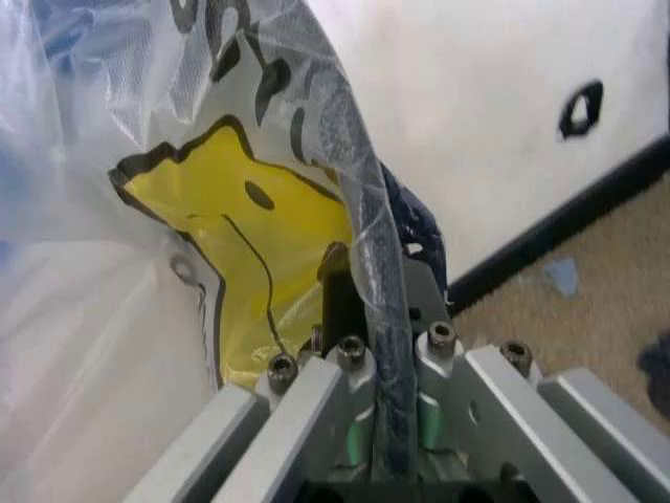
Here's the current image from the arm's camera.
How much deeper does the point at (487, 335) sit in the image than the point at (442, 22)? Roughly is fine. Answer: about 139 millimetres
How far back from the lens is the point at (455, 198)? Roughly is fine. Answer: about 462 millimetres
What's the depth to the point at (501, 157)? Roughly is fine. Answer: about 443 millimetres
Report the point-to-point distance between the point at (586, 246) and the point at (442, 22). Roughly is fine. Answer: about 328 millimetres
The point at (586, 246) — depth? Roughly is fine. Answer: about 482 millimetres
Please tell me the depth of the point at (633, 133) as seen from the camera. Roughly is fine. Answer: about 447 millimetres
